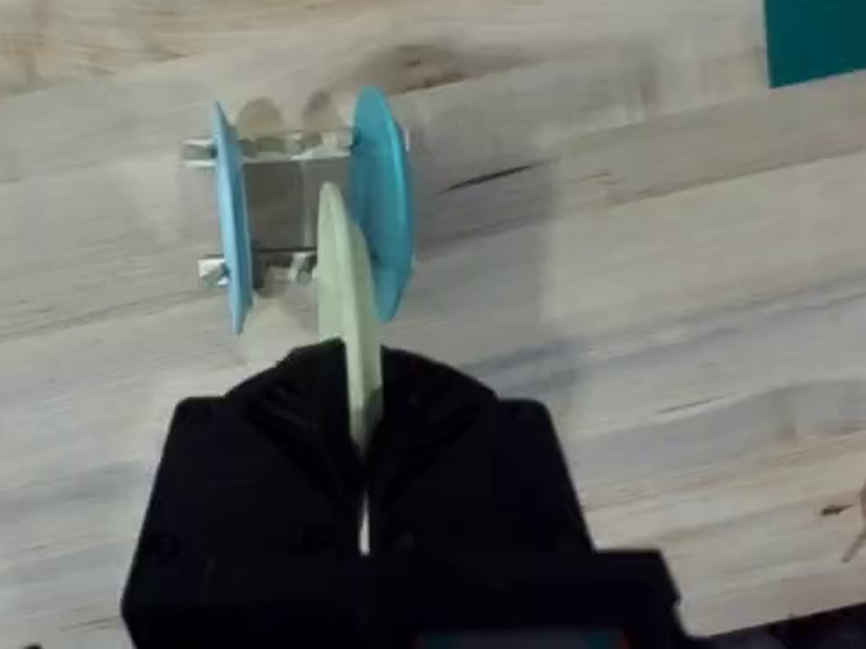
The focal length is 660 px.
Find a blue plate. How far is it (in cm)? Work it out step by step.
Pixel: (230, 159)
Edges: (222, 109), (244, 319)
Size in the image = sqrt((244 - 222)^2 + (319 - 109)^2) = 211 px
Physical size: about 9.6 cm
Depth = focal length * physical size / size in the image = 660 * 9.6 / 211 = 30.0 cm
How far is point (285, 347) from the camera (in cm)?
41.1
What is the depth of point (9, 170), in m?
0.383
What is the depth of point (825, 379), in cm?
42.9
